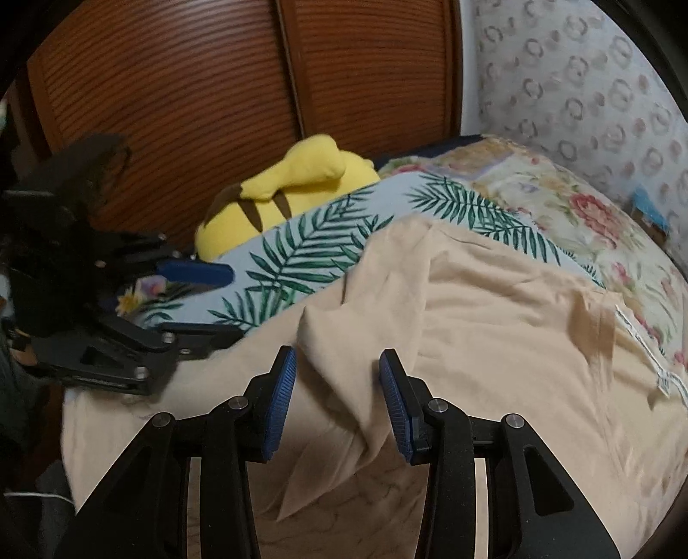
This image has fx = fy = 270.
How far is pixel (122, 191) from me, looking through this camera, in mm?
474 millimetres from the camera.
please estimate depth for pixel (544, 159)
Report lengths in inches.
31.7 inches from the camera.
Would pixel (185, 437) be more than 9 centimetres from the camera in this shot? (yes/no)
no
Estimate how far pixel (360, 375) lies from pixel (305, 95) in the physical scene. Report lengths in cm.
Roughly 72.4 centimetres.
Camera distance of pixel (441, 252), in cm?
Around 16.5 centimetres.
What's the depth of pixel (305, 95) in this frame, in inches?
About 22.8 inches.
